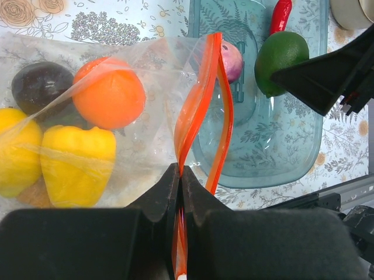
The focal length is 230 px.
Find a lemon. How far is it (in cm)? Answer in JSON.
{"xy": [14, 151], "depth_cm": 21.3}
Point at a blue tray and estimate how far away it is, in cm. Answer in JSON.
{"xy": [280, 151], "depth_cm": 45.5}
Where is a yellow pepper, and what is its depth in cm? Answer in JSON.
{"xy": [79, 160], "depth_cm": 22.3}
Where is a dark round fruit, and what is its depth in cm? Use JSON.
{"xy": [38, 85], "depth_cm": 24.2}
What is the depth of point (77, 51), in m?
0.30
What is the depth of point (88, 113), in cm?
23.9
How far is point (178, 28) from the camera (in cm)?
35.1
